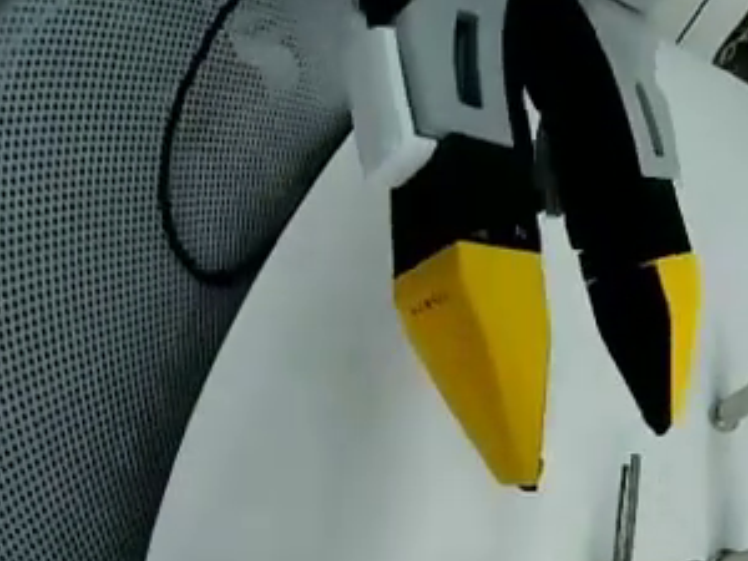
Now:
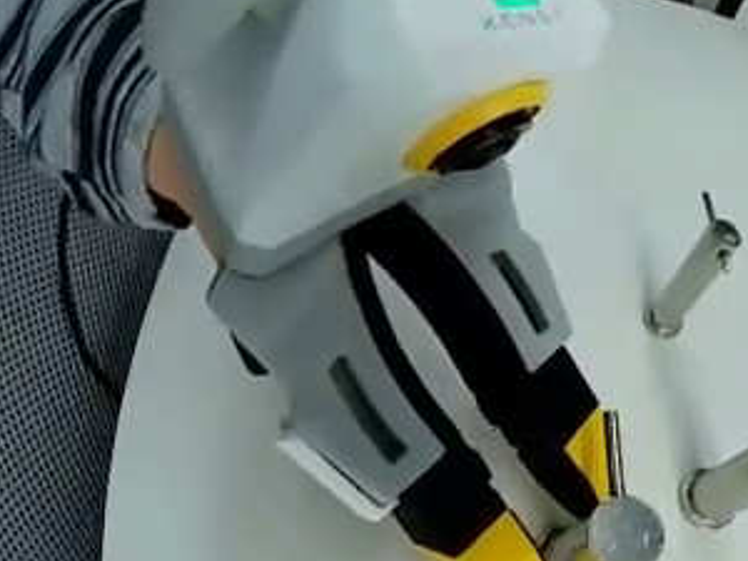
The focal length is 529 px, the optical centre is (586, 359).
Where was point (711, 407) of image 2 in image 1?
[747, 503]
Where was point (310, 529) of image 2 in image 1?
[393, 524]
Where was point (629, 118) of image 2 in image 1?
[728, 220]
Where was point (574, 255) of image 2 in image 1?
hidden
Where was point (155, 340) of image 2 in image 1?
[267, 302]
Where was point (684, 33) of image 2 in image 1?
out of view
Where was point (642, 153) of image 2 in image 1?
[732, 257]
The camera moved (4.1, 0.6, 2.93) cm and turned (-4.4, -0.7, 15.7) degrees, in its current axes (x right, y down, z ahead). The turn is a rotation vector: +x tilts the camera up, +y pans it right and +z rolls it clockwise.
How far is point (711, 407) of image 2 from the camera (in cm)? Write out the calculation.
Match in image 1: (747, 503)
Lens distortion: too large to triangulate
Estimated depth ≈ 21.9 cm
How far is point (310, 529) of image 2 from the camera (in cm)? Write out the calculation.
Match in image 1: (393, 524)
Lens distortion: too large to triangulate
Estimated depth ≈ 15.2 cm
